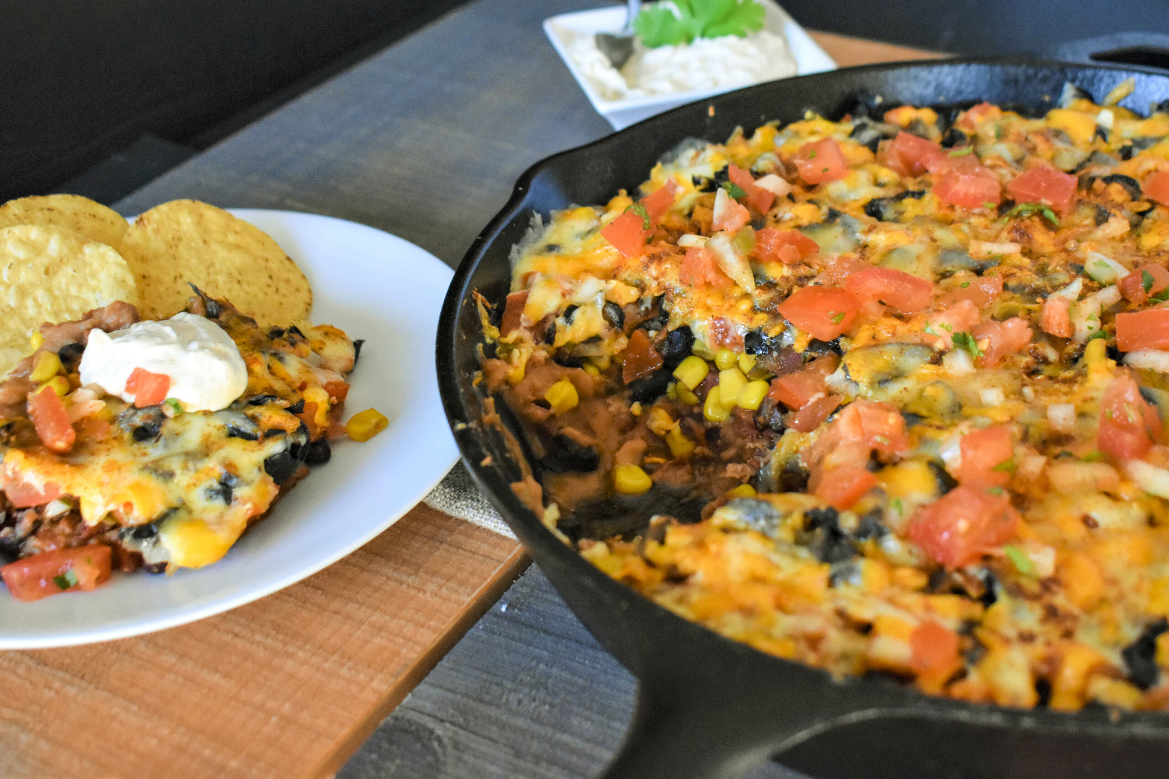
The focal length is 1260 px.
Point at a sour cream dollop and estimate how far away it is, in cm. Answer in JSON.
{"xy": [171, 357], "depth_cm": 32.1}
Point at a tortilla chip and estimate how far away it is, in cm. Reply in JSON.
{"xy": [213, 263], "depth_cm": 40.4}
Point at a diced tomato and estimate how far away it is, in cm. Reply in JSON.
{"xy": [963, 524], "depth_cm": 26.5}
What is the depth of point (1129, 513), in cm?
27.2
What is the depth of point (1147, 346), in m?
0.319
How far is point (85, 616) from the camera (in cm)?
29.3
